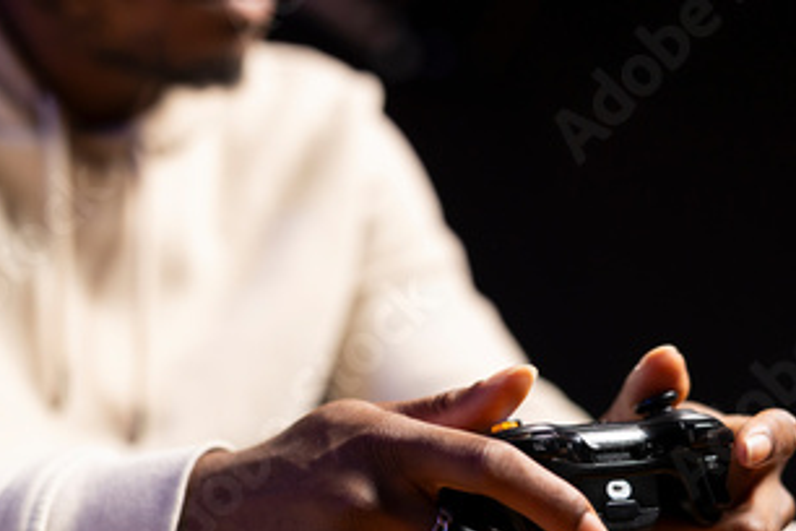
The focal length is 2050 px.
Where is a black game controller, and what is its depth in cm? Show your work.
Location: (615, 475)
Endpoints: (443, 506), (732, 449)
Size in pixels = sqrt((732 - 443)^2 + (506 - 449)^2) = 295 px
Actual size ≈ 13.0 cm
Depth = focal length * actual size / size in pixels = 2050 * 13.0 / 295 = 90.3 cm
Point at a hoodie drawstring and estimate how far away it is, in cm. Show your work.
Location: (55, 258)
Endpoints: (53, 407), (55, 102)
Size in pixels = sqrt((55 - 53)^2 + (407 - 102)^2) = 305 px
Actual size ≈ 18.3 cm
Depth = focal length * actual size / size in pixels = 2050 * 18.3 / 305 = 123.0 cm
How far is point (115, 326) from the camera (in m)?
1.248
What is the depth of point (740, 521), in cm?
94.2
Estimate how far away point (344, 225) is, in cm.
132.9
